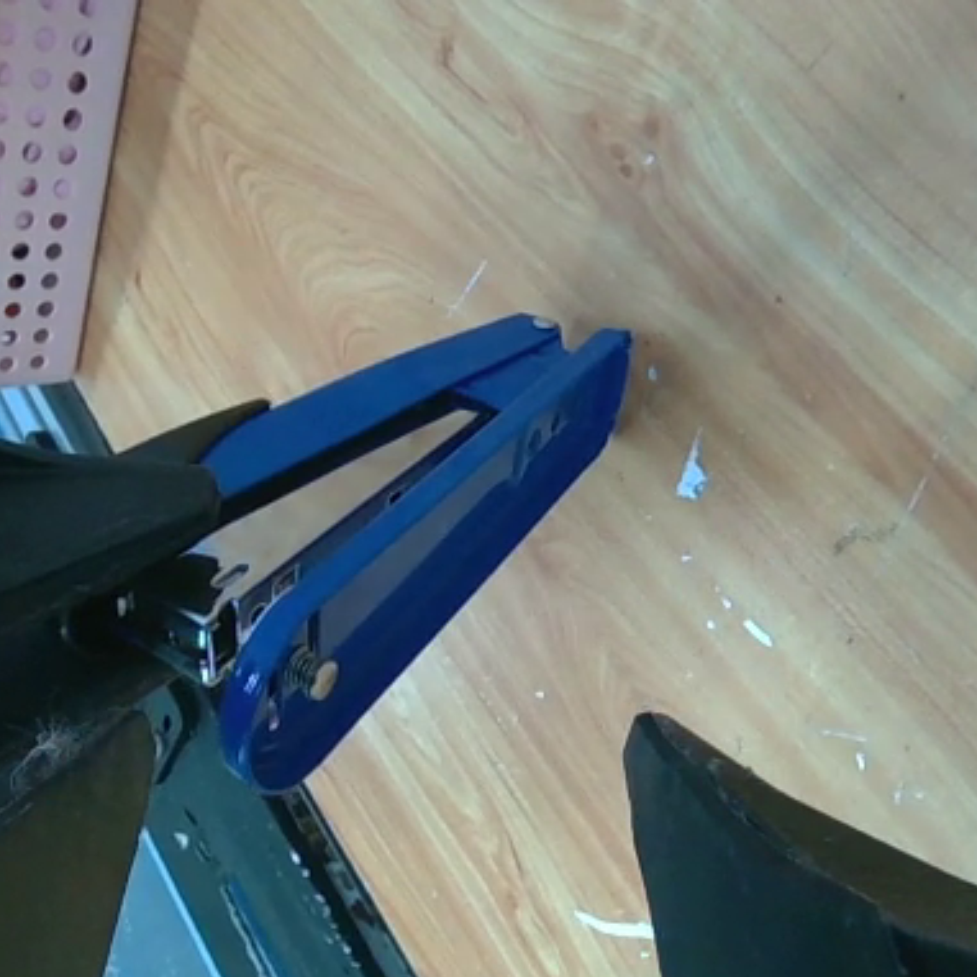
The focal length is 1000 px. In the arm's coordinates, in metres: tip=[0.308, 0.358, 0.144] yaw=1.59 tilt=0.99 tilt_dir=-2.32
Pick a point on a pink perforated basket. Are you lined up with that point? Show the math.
Pink perforated basket: pixel (39, 62)
Going straight down, the gripper lands at: (808, 604)
Offset right in the picture ≈ -0.312 m
Offset up in the picture ≈ 0.169 m
Picture right, in the arm's axes = (cos(yaw), sin(yaw)) = (cos(1.59), sin(1.59)) = (-0.019, 1.000)
Picture up, in the arm's axes = (-sin(yaw), cos(yaw)) = (-1.000, -0.019)
Move = offset right × picture right + offset up × picture up = -0.312 × (-0.019, 1.000) + 0.169 × (-1.000, -0.019) = (-0.163, -0.315) m
Goal = tip + move = (0.308, 0.358) + (-0.163, -0.315) = (0.145, 0.043) m
Distance to move = √((-0.163)² + (-0.315)²) = 0.355 m
Lined up (within 0.02 m)? 0.355 ≥ 0.02, so no
